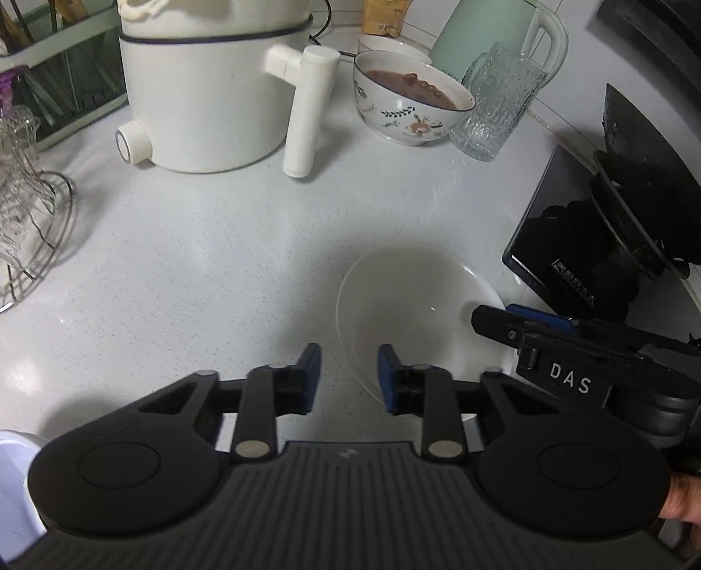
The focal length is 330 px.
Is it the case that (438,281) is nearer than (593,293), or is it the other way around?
(438,281)

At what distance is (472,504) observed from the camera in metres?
0.043

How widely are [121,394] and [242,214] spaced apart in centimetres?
16.6

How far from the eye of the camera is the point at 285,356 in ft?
0.667

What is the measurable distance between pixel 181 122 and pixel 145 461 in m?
0.245

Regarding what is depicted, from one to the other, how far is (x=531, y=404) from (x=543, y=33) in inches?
23.82

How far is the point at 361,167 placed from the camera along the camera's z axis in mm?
321

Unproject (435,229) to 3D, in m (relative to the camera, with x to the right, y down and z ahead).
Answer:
(0.080, -0.043, 0.300)

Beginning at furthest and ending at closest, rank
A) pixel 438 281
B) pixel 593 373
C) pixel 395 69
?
1. pixel 395 69
2. pixel 438 281
3. pixel 593 373

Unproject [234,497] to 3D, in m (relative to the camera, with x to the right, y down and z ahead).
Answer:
(-0.020, 0.038, 0.044)

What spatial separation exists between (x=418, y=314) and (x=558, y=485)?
19.1 cm

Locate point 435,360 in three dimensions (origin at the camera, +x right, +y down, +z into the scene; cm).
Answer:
(6.0, 6.0, 22.1)

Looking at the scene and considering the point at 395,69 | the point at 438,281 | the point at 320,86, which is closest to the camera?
the point at 320,86

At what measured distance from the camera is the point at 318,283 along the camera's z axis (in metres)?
0.239

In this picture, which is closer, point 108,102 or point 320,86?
point 320,86

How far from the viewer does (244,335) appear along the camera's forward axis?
203mm

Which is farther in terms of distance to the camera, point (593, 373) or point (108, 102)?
point (108, 102)

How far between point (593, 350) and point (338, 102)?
39.6 cm

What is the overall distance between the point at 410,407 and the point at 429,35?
2.780 feet

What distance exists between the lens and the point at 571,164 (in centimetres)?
49.4

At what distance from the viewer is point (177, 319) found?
19.6 cm

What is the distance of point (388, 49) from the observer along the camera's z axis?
1.403 ft

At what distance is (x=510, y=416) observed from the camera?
0.223 feet
